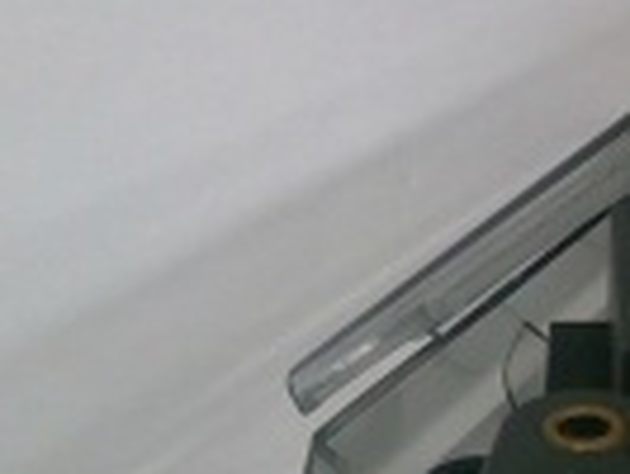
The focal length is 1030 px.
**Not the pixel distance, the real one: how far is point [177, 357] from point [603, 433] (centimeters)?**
My estimate is 14.3 centimeters.

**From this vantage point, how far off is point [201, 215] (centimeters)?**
About 23.7 centimeters.

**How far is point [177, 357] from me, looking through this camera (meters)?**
Approximately 0.209 meters.

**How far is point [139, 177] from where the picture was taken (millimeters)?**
Around 242 millimeters.

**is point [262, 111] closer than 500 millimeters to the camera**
Yes

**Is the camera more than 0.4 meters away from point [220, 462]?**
No

